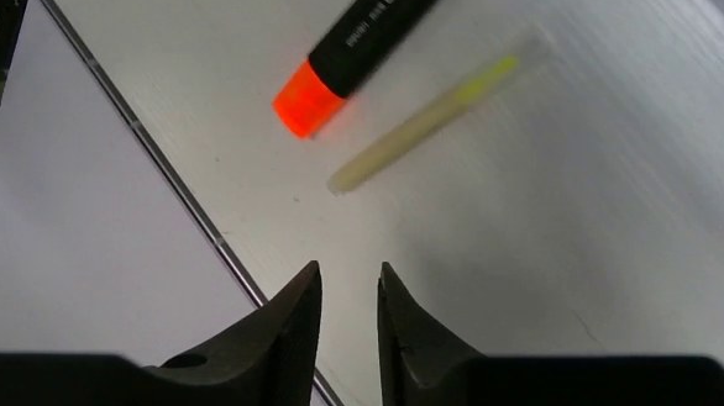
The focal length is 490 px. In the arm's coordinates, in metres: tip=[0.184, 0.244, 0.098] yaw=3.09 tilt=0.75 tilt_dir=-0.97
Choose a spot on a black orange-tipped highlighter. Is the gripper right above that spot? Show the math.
Black orange-tipped highlighter: at (367, 29)
Spot straight below the gripper: (449, 205)
Gap right in the image ≈ -0.034 m
Gap up in the image ≈ 0.075 m
Image right, in the arm's axes = (cos(yaw), sin(yaw)) = (cos(3.09), sin(3.09)) = (-0.999, 0.052)
Image up, in the arm's axes = (-sin(yaw), cos(yaw)) = (-0.052, -0.999)
Move = gap right × image right + gap up × image up = -0.034 × (-0.999, 0.052) + 0.075 × (-0.052, -0.999) = (0.030, -0.077) m
Goal = tip + move = (0.184, 0.244) + (0.030, -0.077) = (0.214, 0.167) m
Distance to move = √(0.030² + (-0.077)²) = 0.083 m
Lined up (within 0.02 m)? 0.083 ≥ 0.02, so no
